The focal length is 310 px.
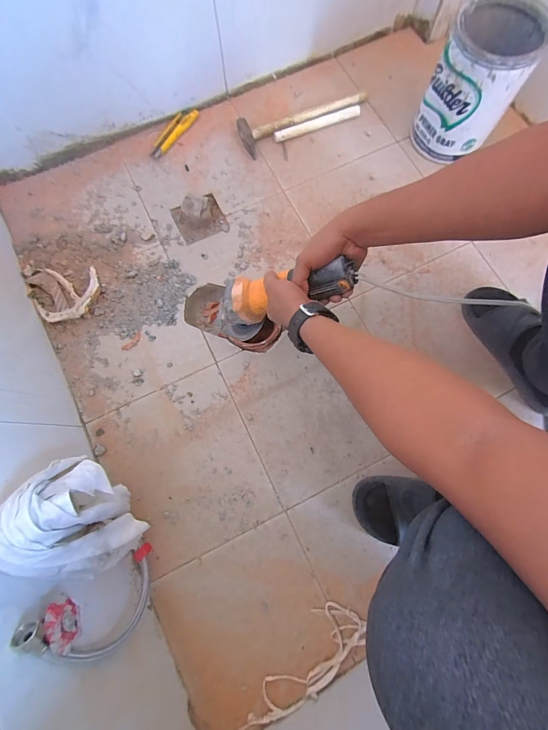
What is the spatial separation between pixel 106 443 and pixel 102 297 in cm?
29.7

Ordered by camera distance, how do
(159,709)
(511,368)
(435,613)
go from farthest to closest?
(511,368) > (159,709) > (435,613)

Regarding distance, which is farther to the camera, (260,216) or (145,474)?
(260,216)

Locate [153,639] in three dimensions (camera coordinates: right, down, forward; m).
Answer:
(-0.188, 0.430, 0.491)

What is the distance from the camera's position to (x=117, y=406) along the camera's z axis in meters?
0.602

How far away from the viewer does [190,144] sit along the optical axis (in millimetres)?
761

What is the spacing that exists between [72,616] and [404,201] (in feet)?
1.954

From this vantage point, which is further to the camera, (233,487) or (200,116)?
(200,116)

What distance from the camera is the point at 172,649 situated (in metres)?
0.503

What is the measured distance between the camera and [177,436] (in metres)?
0.586

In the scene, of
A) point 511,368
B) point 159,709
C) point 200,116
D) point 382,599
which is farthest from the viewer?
point 200,116

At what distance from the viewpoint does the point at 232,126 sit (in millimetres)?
779

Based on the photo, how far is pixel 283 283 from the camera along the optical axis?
449 millimetres

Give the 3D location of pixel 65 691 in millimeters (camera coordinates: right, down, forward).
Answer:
(-218, 342, 329)

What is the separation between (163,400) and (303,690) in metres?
0.523

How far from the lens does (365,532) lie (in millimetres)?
540

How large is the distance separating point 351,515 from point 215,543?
24.0cm

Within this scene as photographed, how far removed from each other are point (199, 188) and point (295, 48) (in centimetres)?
42.2

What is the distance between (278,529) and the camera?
546mm

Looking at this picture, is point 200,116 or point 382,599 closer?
point 382,599

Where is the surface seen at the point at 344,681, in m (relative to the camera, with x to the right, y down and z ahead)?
(0.107, 0.482, 0.478)

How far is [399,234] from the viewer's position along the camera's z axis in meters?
0.390

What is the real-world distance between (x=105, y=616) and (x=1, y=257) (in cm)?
69.6
